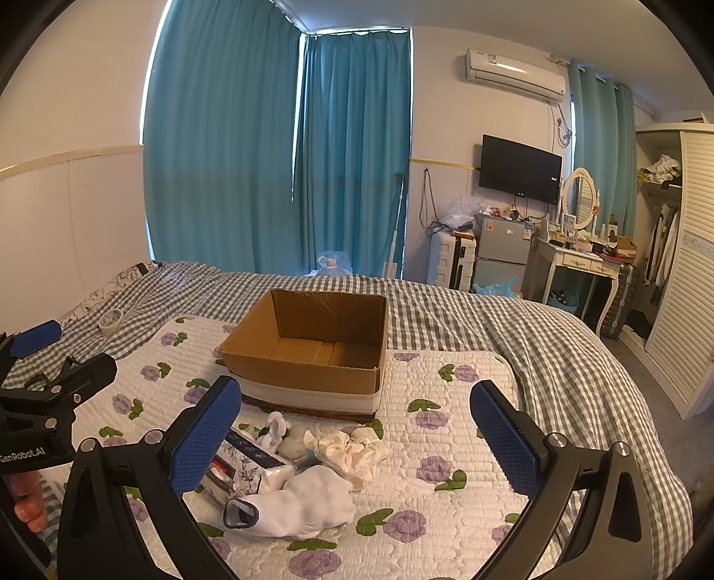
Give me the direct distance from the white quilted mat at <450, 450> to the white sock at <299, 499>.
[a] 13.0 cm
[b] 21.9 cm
[b] 21.9 cm
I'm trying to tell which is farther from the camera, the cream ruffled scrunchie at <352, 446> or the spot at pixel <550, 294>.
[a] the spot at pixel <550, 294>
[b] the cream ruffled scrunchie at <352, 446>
[a] the spot at pixel <550, 294>
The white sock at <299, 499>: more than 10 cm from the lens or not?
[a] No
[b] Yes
[b] Yes
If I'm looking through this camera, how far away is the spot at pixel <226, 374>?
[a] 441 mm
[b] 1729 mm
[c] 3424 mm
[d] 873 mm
[a] 441 mm
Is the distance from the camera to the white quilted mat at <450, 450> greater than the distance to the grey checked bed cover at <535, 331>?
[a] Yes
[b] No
[b] No
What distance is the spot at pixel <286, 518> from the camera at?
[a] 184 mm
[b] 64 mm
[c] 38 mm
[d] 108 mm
[a] 184 mm
